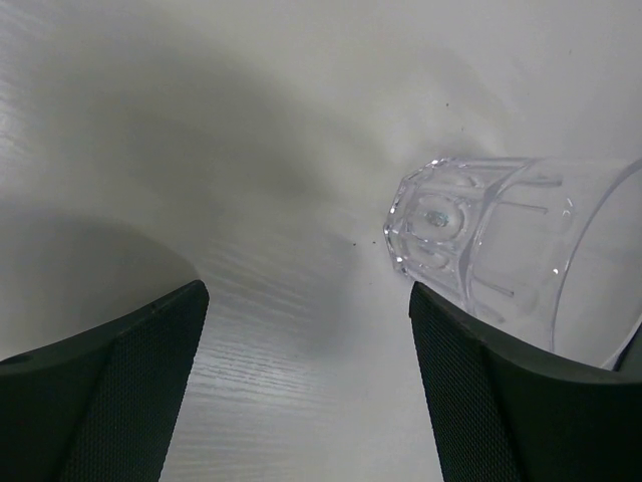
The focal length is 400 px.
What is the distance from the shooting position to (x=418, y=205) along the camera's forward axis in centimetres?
19.7

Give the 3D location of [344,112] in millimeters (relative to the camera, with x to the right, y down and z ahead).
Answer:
(10, -54, 161)

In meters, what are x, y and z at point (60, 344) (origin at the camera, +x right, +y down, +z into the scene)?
(-0.057, 0.022, 0.085)

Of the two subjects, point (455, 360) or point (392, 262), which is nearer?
point (455, 360)

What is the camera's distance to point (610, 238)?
323mm

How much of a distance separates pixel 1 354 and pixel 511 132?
0.248 m

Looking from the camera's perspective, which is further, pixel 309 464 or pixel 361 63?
pixel 309 464

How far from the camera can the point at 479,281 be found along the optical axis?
242 millimetres

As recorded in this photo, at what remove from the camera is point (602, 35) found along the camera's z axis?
239mm

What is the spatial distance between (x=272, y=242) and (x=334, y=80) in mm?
69

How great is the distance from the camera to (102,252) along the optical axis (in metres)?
0.128

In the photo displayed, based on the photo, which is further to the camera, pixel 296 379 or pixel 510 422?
pixel 296 379

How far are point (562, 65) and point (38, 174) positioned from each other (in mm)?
263

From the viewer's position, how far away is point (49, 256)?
12.1cm

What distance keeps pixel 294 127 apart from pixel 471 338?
10.1cm

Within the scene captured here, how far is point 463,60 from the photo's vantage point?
0.187m

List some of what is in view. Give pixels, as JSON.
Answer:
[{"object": "clear cup", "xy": [502, 251]}]

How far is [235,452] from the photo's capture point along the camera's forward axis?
18.0cm
